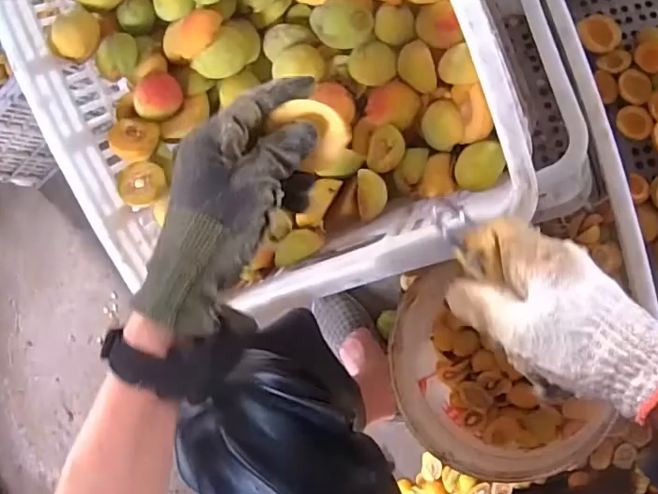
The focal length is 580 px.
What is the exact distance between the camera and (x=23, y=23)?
17.31 inches

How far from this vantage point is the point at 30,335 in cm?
117.7

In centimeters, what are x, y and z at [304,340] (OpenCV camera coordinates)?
(-2.6, 9.7, 60.1)

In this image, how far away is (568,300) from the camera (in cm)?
26.8

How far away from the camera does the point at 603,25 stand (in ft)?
2.22

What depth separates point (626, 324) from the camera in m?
0.26

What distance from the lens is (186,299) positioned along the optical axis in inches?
12.48

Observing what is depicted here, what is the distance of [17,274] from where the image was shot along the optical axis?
120.8 centimetres

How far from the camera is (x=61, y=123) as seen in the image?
464mm

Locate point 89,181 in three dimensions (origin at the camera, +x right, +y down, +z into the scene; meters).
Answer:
(-0.209, -0.064, 0.476)

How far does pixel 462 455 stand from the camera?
571 millimetres
